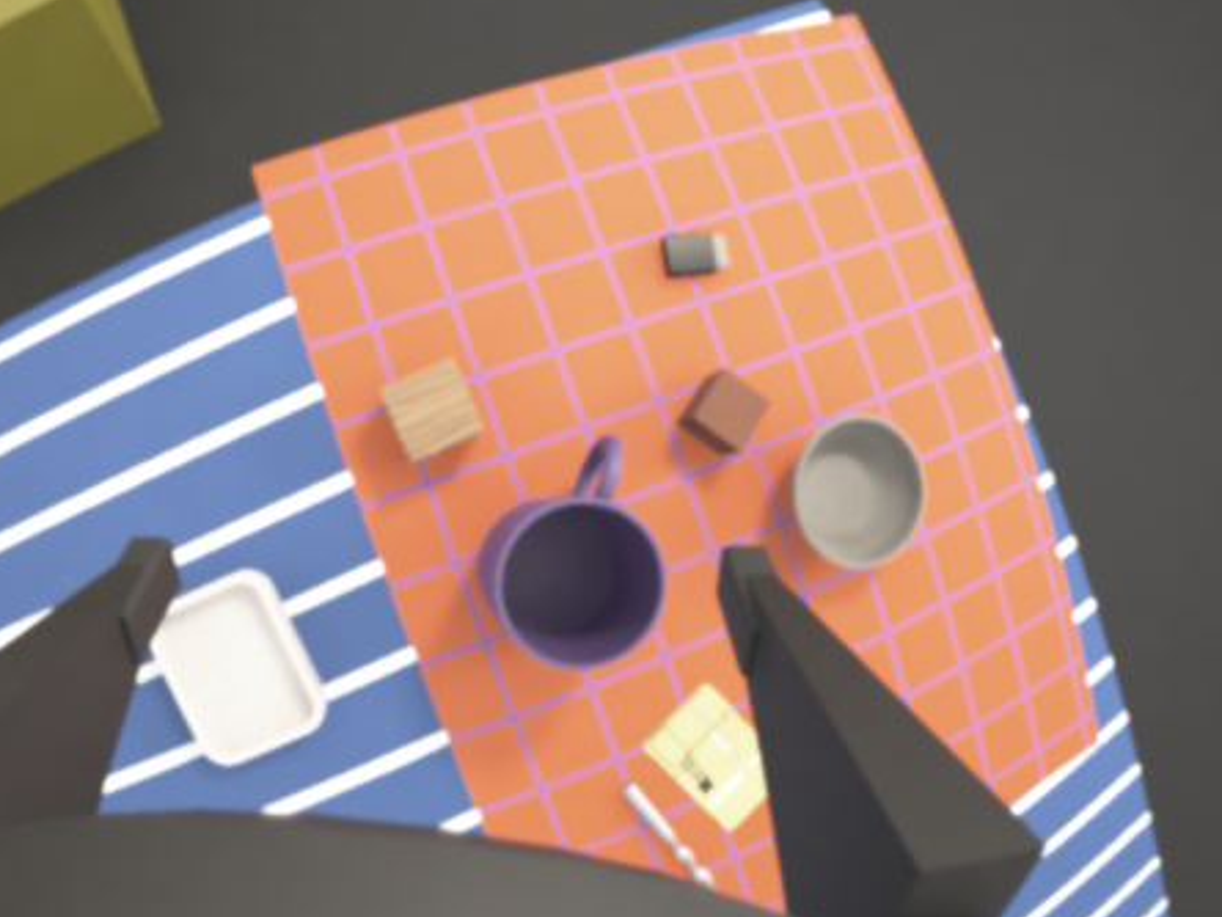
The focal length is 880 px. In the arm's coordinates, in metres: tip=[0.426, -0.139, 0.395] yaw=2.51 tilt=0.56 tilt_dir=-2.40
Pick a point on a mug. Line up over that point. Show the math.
Mug: pixel (576, 571)
Spot straight below the gripper: (415, 518)
Error right in the picture: about 0.091 m
Error up in the picture: about -0.030 m
Picture right, in the arm's axes = (cos(yaw), sin(yaw)) = (cos(2.51), sin(2.51)) = (-0.807, 0.590)
Picture up, in the arm's axes = (-sin(yaw), cos(yaw)) = (-0.590, -0.807)
Move = error right * picture right + error up * picture up = 0.091 * (-0.807, 0.590) + (-0.030) * (-0.590, -0.807) = (-0.056, 0.078) m
New position = tip + move = (0.426, -0.139) + (-0.056, 0.078) = (0.370, -0.061) m
Length of the move = sqrt((-0.056)^2 + 0.078^2) = 0.096 m
Lined up before moving (within 0.02 m)? 0.096 >= 0.02, so no
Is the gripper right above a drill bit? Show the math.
Drill bit: pixel (664, 833)
Spot straight below the gripper: (415, 518)
Error right in the picture: about 0.146 m
Error up in the picture: about -0.192 m
Picture right, in the arm's axes = (cos(yaw), sin(yaw)) = (cos(2.51), sin(2.51)) = (-0.807, 0.590)
Picture up, in the arm's axes = (-sin(yaw), cos(yaw)) = (-0.590, -0.807)
Move = error right * picture right + error up * picture up = 0.146 * (-0.807, 0.590) + (-0.192) * (-0.590, -0.807) = (-0.005, 0.241) m
New position = tip + move = (0.426, -0.139) + (-0.005, 0.241) = (0.421, 0.102) m
Length of the move = sqrt((-0.005)^2 + 0.241^2) = 0.241 m
Lined up (within 0.02 m)? 0.241 >= 0.02, so no
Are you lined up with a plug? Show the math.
Plug: pixel (692, 254)
Spot straight below the gripper: (415, 518)
Error right in the picture: about 0.162 m
Error up in the picture: about 0.157 m
Picture right, in the arm's axes = (cos(yaw), sin(yaw)) = (cos(2.51), sin(2.51)) = (-0.807, 0.590)
Picture up, in the arm's axes = (-sin(yaw), cos(yaw)) = (-0.590, -0.807)
Move = error right * picture right + error up * picture up = 0.162 * (-0.807, 0.590) + 0.157 * (-0.590, -0.807) = (-0.223, -0.031) m
New position = tip + move = (0.426, -0.139) + (-0.223, -0.031) = (0.203, -0.170) m
Length of the move = sqrt((-0.223)^2 + (-0.031)^2) = 0.225 m
Lined up (within 0.02 m)? 0.225 >= 0.02, so no
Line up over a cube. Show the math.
Cube: pixel (433, 411)
Spot straight below the gripper: (415, 518)
Error right in the picture: about 0.008 m
Error up in the picture: about 0.057 m
Picture right, in the arm's axes = (cos(yaw), sin(yaw)) = (cos(2.51), sin(2.51)) = (-0.807, 0.590)
Picture up, in the arm's axes = (-sin(yaw), cos(yaw)) = (-0.590, -0.807)
Move = error right * picture right + error up * picture up = 0.008 * (-0.807, 0.590) + 0.057 * (-0.590, -0.807) = (-0.040, -0.041) m
New position = tip + move = (0.426, -0.139) + (-0.040, -0.041) = (0.386, -0.180) m
Length of the move = sqrt((-0.040)^2 + (-0.041)^2) = 0.057 m
Lined up before moving (within 0.02 m)? 0.057 >= 0.02, so no
